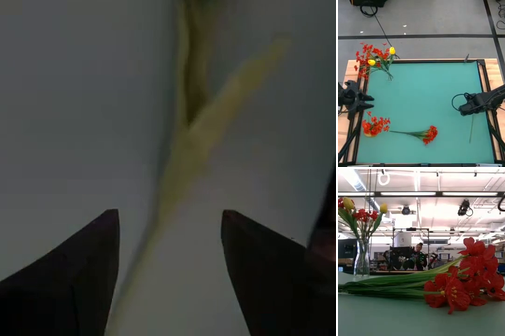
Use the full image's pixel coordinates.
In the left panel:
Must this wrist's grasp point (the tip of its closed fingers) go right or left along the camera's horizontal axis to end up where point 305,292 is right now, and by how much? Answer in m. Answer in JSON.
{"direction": "right", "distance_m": 0.025}

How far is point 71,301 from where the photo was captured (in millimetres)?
54

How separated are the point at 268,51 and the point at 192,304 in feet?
0.488

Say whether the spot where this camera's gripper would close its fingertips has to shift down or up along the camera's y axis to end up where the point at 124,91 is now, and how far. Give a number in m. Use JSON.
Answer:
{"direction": "up", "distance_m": 0.055}

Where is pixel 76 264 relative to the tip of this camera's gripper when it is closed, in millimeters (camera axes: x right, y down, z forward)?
(-21, 2, -46)

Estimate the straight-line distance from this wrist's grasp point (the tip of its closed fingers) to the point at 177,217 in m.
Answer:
0.057

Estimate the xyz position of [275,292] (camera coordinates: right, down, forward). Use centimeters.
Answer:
(2.5, 2.9, 7.2)

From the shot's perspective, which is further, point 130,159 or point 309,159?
point 309,159

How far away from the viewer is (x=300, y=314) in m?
0.063

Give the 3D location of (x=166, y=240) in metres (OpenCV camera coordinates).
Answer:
(-0.001, 0.040, 0.169)

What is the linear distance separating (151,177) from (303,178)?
0.281ft

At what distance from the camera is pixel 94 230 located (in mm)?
84

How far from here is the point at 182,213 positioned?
0.166 meters

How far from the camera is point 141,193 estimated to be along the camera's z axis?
6.19 inches

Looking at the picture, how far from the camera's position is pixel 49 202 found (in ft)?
0.487

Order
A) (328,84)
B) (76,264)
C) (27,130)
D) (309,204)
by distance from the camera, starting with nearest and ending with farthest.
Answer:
(76,264), (27,130), (328,84), (309,204)

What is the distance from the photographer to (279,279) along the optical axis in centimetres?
7.0

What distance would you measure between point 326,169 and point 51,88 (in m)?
0.151

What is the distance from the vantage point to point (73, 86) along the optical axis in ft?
0.441

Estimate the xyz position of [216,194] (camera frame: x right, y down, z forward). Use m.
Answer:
(0.025, 0.014, 0.166)

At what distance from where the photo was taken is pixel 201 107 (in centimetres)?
14.8

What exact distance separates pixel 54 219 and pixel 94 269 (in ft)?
0.304

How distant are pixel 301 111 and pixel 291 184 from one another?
40 millimetres

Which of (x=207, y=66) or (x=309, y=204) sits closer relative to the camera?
(x=207, y=66)

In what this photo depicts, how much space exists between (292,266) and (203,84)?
100 millimetres

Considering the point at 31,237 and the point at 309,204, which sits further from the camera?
the point at 309,204

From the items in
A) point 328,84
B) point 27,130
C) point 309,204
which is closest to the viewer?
point 27,130
